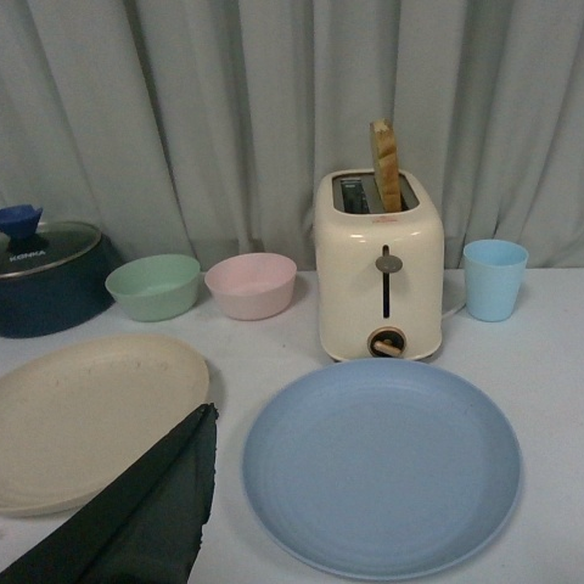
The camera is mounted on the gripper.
Measured from the fingertips, the cream toaster at (381, 260) is 35 cm away.
Measured along the approach axis, the fingertips are short of the blue plate at (381, 462) by 21 cm.
In the wrist view, the vertical jog that puts the tool tip in line with the blue plate at (381, 462) is 26 cm down.
